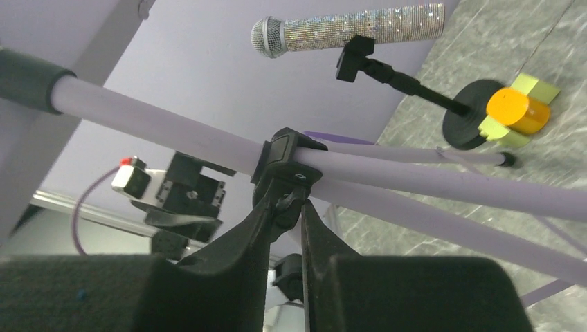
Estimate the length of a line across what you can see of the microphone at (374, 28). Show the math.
Physical size ≈ 22.6 cm
Edges: (251, 38), (444, 23)
Size in pixels = √((444 − 251)² + (38 − 23)²) = 194 px
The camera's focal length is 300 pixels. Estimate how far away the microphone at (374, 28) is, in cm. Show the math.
Distance = focal length × physical size / size in pixels = 300 × 22.6 / 194 = 34.9 cm
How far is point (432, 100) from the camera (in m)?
0.433
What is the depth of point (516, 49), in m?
0.417
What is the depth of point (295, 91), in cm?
73.6
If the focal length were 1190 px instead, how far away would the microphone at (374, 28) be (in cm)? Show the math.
Distance = focal length × physical size / size in pixels = 1190 × 22.6 / 194 = 138.6 cm
